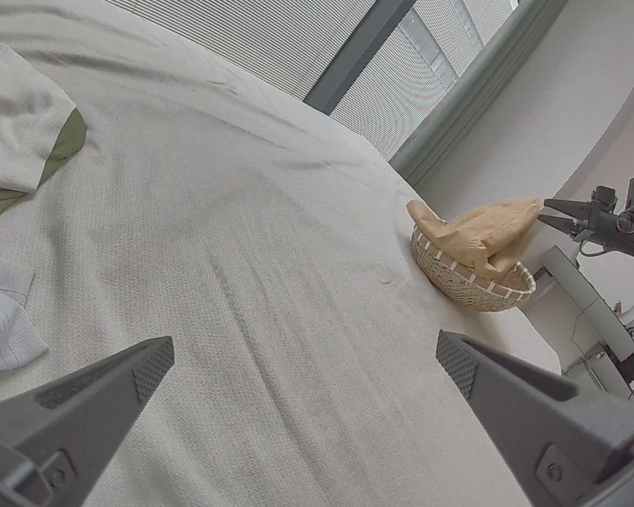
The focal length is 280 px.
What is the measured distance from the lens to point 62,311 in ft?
0.399

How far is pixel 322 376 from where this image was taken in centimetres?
22.3

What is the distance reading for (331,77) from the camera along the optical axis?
4.010 feet

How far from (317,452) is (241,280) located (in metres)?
0.142

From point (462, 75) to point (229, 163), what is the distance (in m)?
1.799

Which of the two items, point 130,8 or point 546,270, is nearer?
point 130,8

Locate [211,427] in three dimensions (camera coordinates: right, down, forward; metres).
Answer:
(-0.057, 0.101, 0.144)

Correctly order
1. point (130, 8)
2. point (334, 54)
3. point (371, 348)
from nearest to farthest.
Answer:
point (371, 348), point (130, 8), point (334, 54)

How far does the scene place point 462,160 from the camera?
5.994 ft

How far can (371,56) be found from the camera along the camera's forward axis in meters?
1.140

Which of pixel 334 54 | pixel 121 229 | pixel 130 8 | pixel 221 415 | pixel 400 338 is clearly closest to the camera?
pixel 221 415

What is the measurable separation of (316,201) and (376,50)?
1160mm

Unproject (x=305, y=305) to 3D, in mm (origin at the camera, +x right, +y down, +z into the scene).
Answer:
(-10, 49, 265)

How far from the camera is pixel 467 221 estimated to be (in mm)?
481

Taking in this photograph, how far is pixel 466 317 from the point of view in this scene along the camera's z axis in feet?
1.601

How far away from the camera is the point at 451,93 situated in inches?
58.76

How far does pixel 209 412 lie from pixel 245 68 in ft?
4.190

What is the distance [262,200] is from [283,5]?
43.28 inches

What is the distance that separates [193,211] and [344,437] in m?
0.226

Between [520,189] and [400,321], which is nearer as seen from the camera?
[400,321]

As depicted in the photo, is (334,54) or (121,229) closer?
(121,229)

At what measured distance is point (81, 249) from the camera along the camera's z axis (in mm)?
148

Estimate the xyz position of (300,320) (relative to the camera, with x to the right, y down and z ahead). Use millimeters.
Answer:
(-14, 59, 249)
